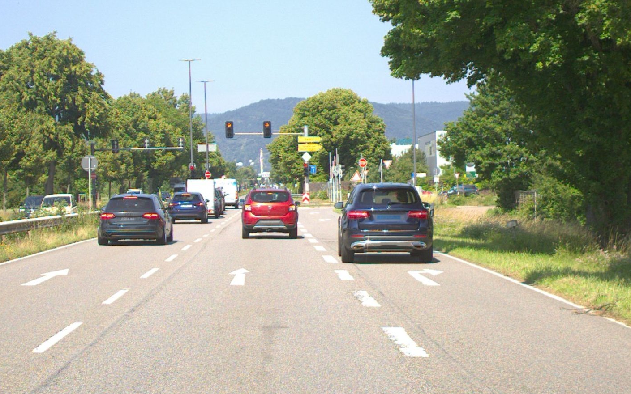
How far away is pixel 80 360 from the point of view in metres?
13.6

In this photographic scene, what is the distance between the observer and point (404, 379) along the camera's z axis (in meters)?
12.4

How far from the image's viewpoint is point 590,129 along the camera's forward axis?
32623 millimetres

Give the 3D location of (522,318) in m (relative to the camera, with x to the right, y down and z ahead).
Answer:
(2.44, 1.42, 18.09)

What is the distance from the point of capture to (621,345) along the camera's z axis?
593 inches

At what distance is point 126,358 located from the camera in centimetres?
1363

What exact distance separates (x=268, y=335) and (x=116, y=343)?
71.5 inches

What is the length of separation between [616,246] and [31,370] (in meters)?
23.3

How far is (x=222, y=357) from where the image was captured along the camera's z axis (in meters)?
13.7

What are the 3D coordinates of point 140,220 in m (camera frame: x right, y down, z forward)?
(-4.58, 0.62, 40.15)

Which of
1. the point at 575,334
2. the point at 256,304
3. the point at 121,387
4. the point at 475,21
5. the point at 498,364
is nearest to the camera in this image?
the point at 121,387

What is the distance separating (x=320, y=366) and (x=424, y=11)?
23.6 meters

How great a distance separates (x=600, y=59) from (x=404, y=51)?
5.25 meters

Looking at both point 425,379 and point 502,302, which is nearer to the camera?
point 425,379

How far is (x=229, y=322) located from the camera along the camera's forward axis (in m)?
17.3

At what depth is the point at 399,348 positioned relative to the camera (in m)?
14.8

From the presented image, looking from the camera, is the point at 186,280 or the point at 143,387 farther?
the point at 186,280

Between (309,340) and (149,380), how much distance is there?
11.7 ft

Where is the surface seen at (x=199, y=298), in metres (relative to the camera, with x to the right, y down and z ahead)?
(-1.57, 1.38, 20.74)

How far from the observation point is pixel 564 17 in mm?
30541

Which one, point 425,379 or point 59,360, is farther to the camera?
point 59,360

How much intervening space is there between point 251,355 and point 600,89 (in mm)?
21012

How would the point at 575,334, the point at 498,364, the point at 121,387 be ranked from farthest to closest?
the point at 575,334 > the point at 498,364 > the point at 121,387
